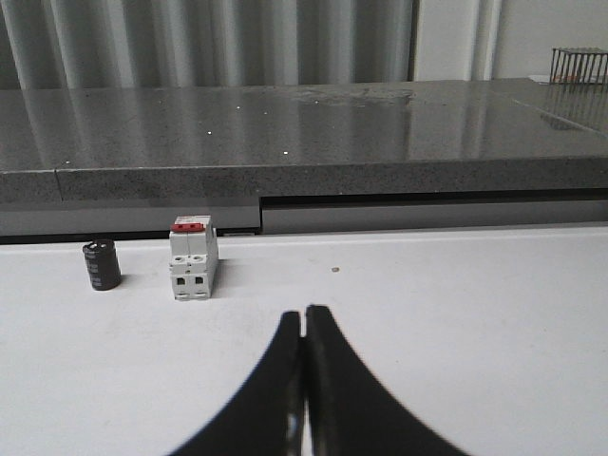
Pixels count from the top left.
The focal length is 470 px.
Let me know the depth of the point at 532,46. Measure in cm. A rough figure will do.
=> about 106 centimeters
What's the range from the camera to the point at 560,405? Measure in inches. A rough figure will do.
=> about 13 inches
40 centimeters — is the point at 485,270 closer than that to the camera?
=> nope
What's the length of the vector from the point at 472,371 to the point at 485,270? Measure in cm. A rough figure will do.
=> about 17 centimeters
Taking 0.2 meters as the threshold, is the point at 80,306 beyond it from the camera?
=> yep
